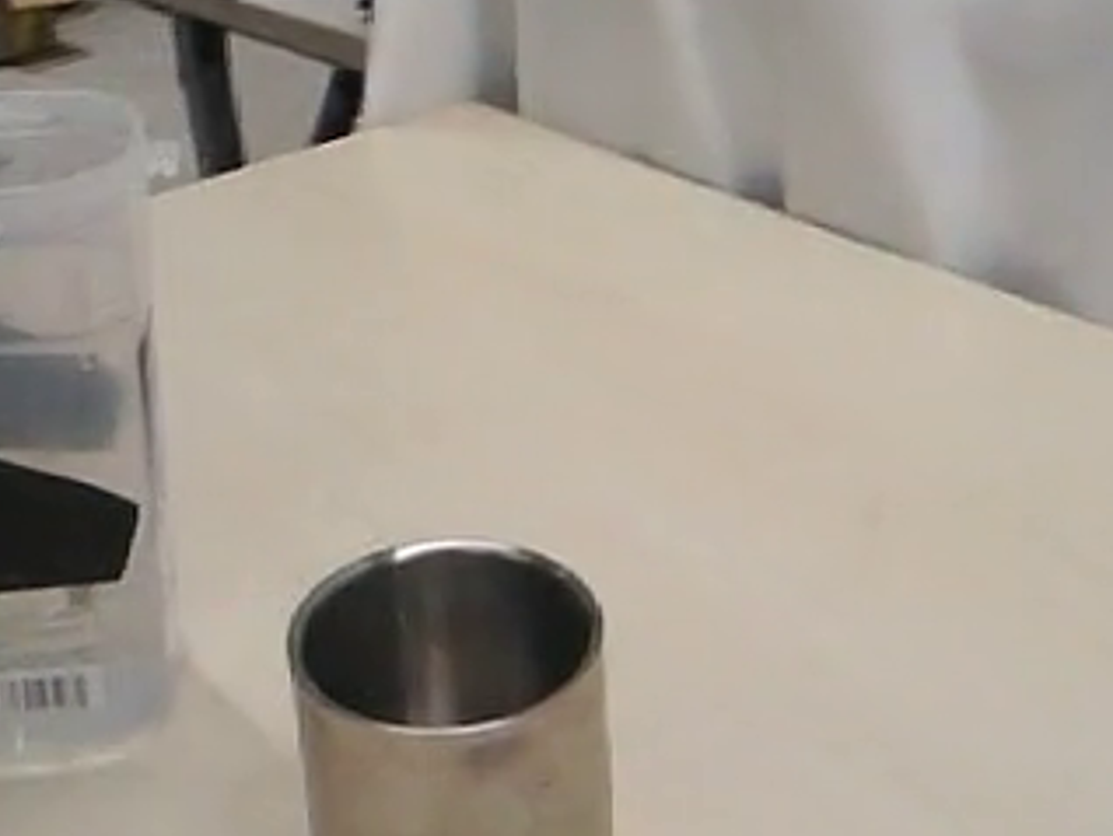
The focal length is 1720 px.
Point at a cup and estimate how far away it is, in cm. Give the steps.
Position in the image: (442, 655)
Endpoints: (310, 793), (611, 772)
Span in pixels = √((611 - 310)² + (793 - 772)²) = 302 px
Actual span ≈ 6.6 cm
Depth = focal length · actual span / span in pixels = 1720 · 6.6 / 302 = 37.6 cm
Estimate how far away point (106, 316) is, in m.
0.421
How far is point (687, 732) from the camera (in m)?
0.466
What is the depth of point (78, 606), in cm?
44.1
